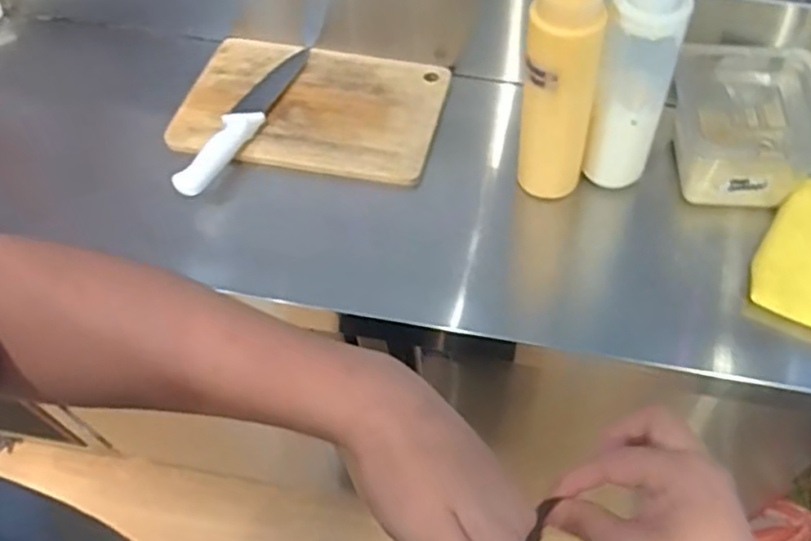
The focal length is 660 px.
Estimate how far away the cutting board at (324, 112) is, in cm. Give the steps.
Edges: (187, 92), (436, 131)
True span ≈ 30.2 cm
Apparent span = √((436 − 187)² + (131 − 92)²) = 252 px
Depth = focal length × true span ÷ apparent span = 660 × 30.2 ÷ 252 = 79.1 cm
